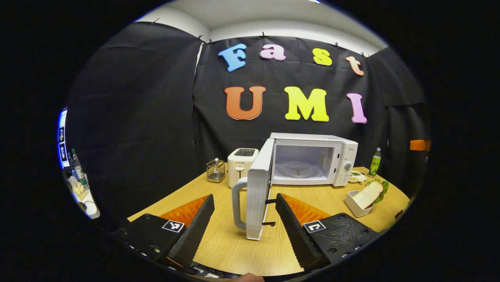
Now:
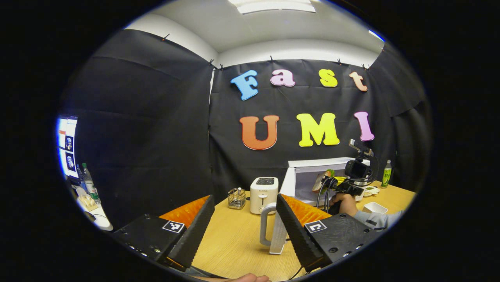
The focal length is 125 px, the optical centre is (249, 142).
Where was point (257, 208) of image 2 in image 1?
[234, 182]
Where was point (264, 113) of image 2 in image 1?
[250, 84]
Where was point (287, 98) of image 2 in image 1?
[276, 71]
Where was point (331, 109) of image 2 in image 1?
[322, 86]
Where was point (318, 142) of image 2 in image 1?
[305, 117]
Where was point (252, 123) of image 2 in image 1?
[237, 93]
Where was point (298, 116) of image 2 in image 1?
[286, 89]
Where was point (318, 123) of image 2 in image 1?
[307, 97]
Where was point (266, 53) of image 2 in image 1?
[259, 30]
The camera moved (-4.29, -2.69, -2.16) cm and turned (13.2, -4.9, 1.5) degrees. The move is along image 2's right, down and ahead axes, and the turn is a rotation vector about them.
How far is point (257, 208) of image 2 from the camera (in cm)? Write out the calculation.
Match in image 1: (234, 182)
Lens distortion: too large to triangulate
Depth ≈ 42.6 cm
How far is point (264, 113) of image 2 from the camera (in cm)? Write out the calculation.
Match in image 1: (250, 84)
Lens distortion: too large to triangulate
Depth ≈ 93.3 cm
